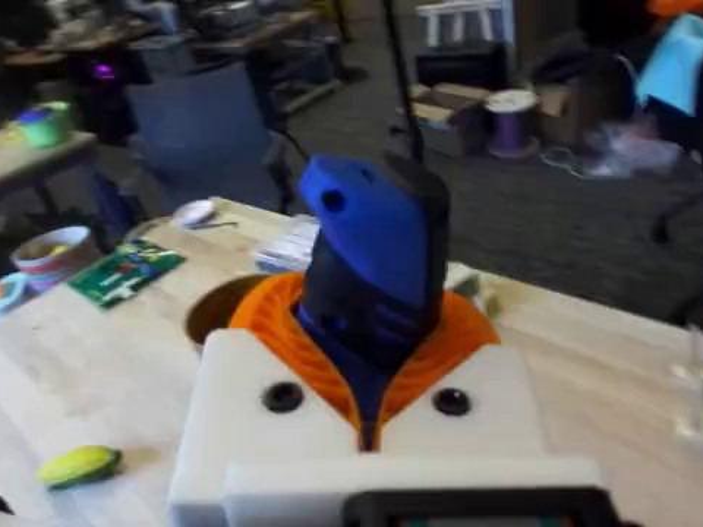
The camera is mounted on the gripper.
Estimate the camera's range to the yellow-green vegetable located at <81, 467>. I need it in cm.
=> ~56.1 cm
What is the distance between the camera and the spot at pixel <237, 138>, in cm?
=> ~194.8 cm
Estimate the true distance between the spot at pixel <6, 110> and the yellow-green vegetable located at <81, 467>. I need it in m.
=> ~4.904 m
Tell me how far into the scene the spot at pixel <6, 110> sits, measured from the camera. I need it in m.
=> ~4.453 m
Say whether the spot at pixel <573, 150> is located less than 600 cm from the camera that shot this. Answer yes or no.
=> yes
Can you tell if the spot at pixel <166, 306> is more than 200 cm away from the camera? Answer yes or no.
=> no
